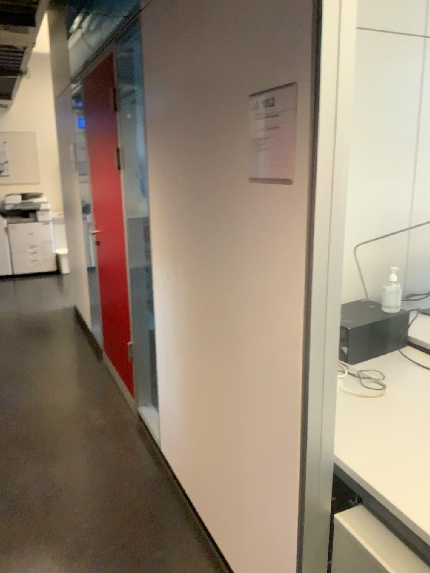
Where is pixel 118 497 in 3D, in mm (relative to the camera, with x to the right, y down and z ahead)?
(-451, 1025, 2277)

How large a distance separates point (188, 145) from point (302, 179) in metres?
0.67

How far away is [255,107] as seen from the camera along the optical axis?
121 centimetres

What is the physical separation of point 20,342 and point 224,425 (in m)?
3.19

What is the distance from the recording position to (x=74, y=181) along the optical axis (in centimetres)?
405

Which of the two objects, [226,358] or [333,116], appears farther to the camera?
[226,358]

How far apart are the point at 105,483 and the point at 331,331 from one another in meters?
1.70

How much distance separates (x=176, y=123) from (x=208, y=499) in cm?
143

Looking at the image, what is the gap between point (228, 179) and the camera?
1396 millimetres

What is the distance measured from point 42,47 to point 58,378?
2.35m

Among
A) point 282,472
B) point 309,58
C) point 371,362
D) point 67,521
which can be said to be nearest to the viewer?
point 309,58

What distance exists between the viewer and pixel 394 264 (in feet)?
8.62

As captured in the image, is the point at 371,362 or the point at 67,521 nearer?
the point at 371,362

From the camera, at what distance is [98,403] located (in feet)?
10.5

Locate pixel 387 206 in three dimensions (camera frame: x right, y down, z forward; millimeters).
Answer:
(964, -413, 2676)

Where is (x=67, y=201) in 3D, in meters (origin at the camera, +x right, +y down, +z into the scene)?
(-1.28, -0.69, 4.20)

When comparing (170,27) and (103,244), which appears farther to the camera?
(103,244)

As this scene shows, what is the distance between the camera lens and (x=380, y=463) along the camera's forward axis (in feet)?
4.30

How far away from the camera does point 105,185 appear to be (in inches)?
113

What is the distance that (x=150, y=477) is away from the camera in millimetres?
2424

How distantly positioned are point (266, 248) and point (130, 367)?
1.98 metres

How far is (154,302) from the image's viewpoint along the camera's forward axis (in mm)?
2227

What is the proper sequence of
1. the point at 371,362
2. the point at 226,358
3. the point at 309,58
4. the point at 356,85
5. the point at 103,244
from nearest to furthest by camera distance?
1. the point at 309,58
2. the point at 226,358
3. the point at 371,362
4. the point at 356,85
5. the point at 103,244
